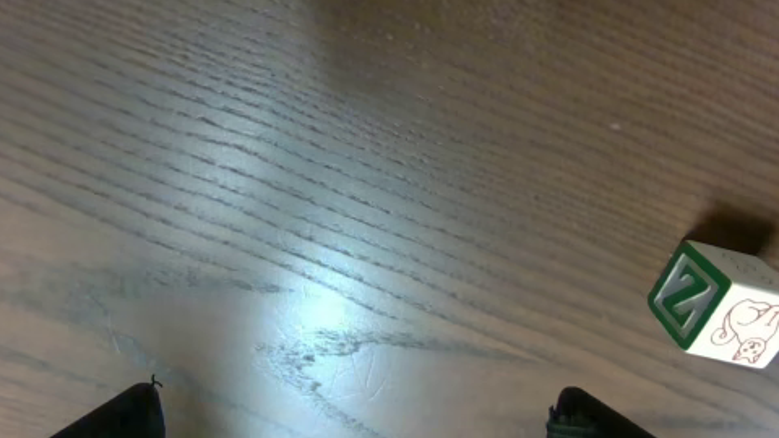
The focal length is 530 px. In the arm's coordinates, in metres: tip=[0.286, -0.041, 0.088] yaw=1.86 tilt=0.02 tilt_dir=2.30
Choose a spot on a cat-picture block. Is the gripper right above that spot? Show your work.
Cat-picture block: at (731, 309)
Spot straight below the gripper: (351, 199)
Gap right in the picture ≈ 0.122 m
Gap up in the picture ≈ -0.024 m
Picture right, in the arm's axes = (cos(yaw), sin(yaw)) = (cos(1.86), sin(1.86)) = (-0.285, 0.958)
Picture up, in the arm's axes = (-sin(yaw), cos(yaw)) = (-0.958, -0.285)
Move = gap right × picture right + gap up × picture up = 0.122 × (-0.285, 0.958) + (-0.024) × (-0.958, -0.285) = (-0.012, 0.124) m
Goal = tip + move = (0.286, -0.041) + (-0.012, 0.124) = (0.274, 0.083) m
Length of the move = √((-0.012)² + 0.124²) = 0.125 m
Lined up (within 0.02 m)? 0.125 ≥ 0.02, so no
